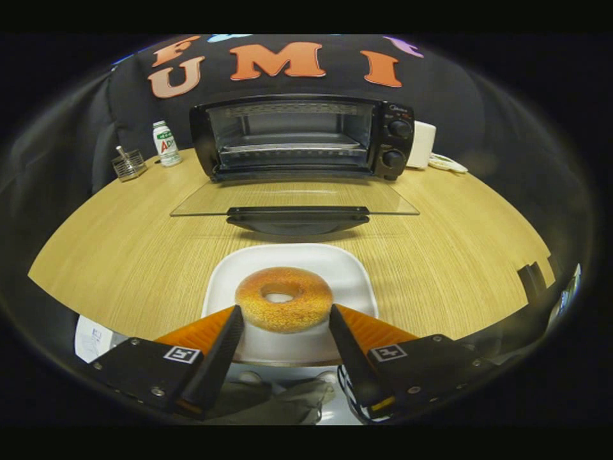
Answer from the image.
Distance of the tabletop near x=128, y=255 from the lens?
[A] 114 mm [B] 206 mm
B
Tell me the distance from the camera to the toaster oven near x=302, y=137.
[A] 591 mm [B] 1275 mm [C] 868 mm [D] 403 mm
D
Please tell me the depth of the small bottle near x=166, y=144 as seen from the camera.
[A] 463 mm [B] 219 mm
A
